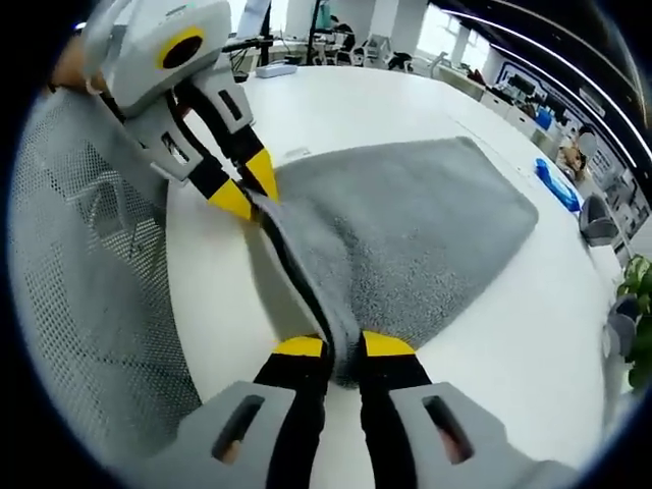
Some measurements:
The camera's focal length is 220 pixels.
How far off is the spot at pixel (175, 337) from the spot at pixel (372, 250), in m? About 0.158 m apart.
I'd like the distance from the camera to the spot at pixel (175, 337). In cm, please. The camera is 10.6 cm from the spot at pixel (175, 337).
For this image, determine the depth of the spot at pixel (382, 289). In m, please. Estimated at 0.138 m.
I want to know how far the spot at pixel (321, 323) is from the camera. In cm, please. 11.8 cm.
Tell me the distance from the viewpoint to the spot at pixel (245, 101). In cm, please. Estimated at 12.5 cm.
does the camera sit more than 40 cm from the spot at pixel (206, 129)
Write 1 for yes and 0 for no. 0
